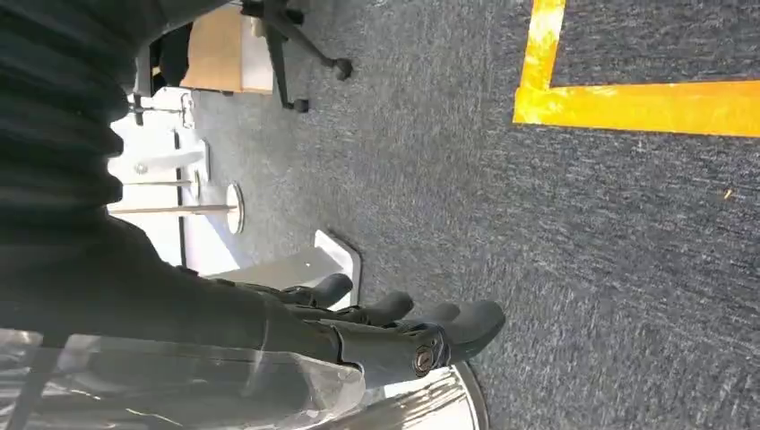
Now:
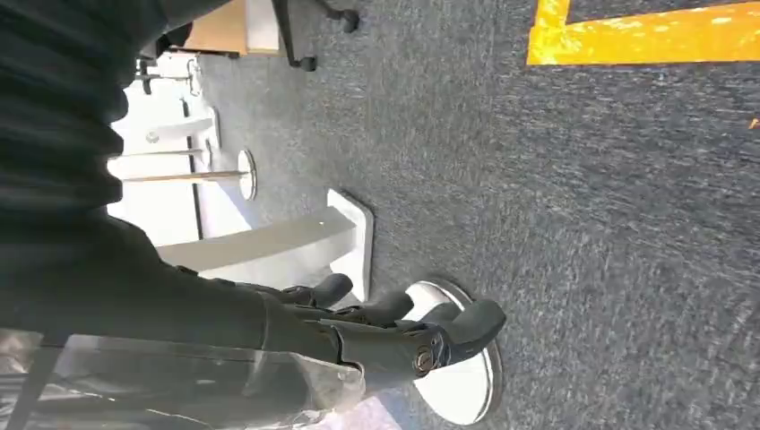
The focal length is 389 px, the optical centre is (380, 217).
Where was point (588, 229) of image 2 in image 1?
[574, 286]
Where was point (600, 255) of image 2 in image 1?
[585, 313]
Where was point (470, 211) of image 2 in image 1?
[458, 261]
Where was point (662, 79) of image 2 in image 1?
[641, 146]
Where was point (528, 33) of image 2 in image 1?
[514, 93]
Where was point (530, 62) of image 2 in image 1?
[515, 120]
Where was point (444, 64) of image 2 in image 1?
[434, 116]
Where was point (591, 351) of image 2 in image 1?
[580, 411]
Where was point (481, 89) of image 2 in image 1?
[469, 142]
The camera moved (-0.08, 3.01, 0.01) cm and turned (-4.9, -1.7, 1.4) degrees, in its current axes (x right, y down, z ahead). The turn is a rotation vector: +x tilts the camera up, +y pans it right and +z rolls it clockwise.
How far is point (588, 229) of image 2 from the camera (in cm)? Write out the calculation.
Match in image 1: (574, 286)
Lens distortion: small
Corrected for the turn = (574, 286) rotated by (4.9, 1.7, -1.4) degrees = (588, 248)
Disparity in y = 248 − 229 = 19 px
Pixels from centre = 248 − 217 = 31 px
Depth = (focal length × move down − pixels from centre × move ahead) / disparity = (389 × 3.01 − 31 × 0.01) / 19 = (1170.89 − 0.31) / 19 = 1170.58 / 19 = 61.6 cm
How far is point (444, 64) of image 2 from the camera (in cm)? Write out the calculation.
Match in image 1: (434, 116)
Lens distortion: small
Corrected for the turn = (434, 116) rotated by (4.9, 1.7, -1.4) degrees = (444, 78)
Disparity in y = 78 − 64 = 14 px
Pixels from centre = 78 − 217 = -139 px
Depth = (focal length × move down − pixels from centre × move ahead) / disparity = (389 × 3.01 − (-139) × 0.01) / 14 = (1170.89 − (-1.39)) / 14 = 1172.28 / 14 = 83.7 cm
